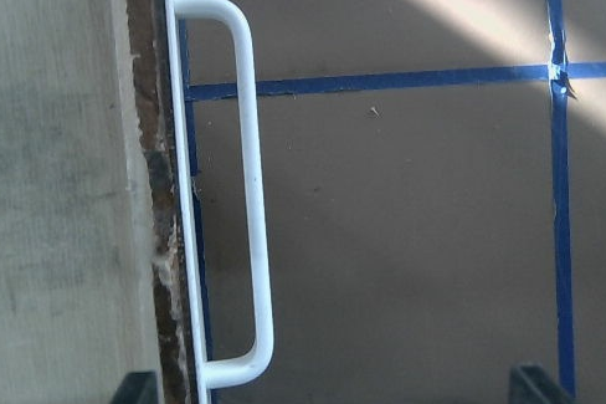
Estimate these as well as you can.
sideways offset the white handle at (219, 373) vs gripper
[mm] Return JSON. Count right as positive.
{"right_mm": -42}

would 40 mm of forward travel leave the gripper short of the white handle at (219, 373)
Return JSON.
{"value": true}

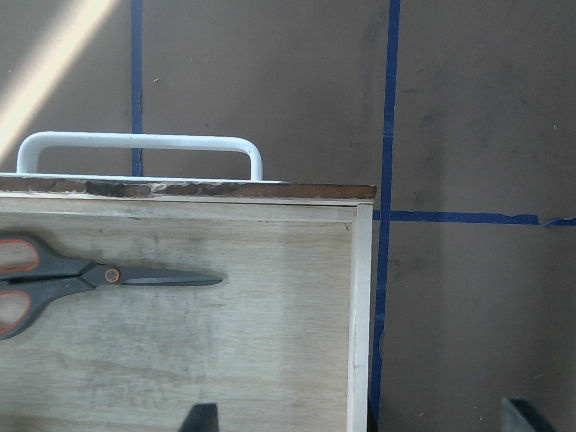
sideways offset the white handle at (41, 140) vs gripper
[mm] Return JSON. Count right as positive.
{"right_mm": -202}

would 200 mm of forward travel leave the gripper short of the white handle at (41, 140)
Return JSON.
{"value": false}

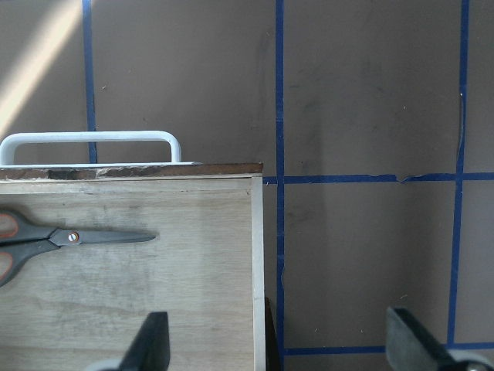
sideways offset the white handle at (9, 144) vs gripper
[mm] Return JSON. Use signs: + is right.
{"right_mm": -231}

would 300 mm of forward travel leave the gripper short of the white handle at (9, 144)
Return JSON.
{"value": false}

